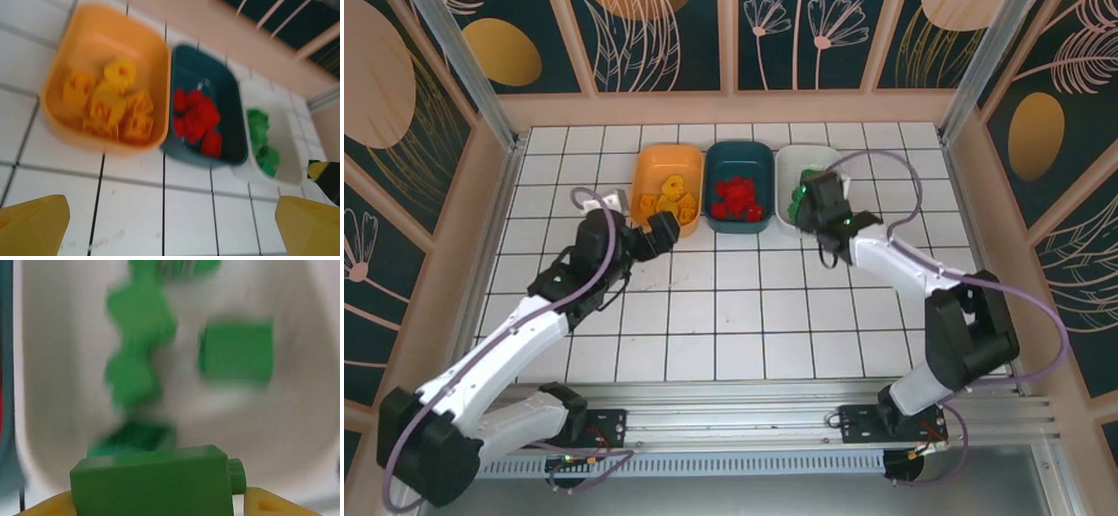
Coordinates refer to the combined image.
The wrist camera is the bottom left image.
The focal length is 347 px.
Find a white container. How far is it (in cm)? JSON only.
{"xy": [61, 268], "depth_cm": 25.5}
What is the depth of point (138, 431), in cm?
20.0
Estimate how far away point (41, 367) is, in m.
0.200
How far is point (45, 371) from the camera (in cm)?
20.3
